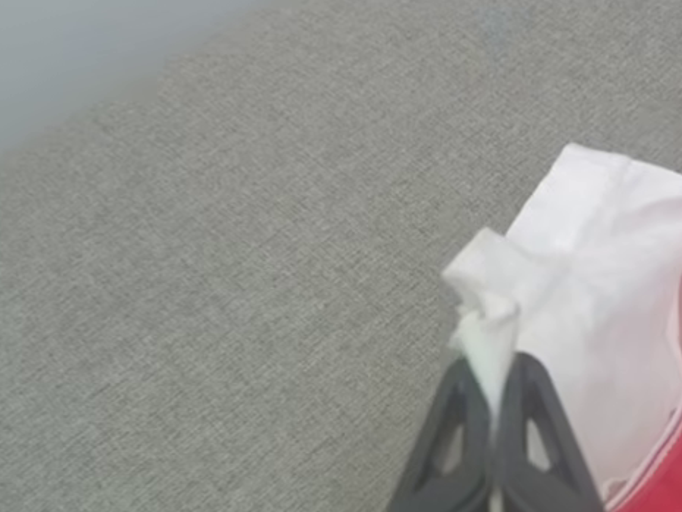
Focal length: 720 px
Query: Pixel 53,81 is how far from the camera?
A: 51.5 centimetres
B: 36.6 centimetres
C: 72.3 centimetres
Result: A
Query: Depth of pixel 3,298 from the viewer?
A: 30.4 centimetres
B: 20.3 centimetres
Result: A
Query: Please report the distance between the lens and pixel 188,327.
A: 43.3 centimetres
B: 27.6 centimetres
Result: B
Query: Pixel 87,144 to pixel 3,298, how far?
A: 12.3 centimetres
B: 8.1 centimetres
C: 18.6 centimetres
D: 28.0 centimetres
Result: B
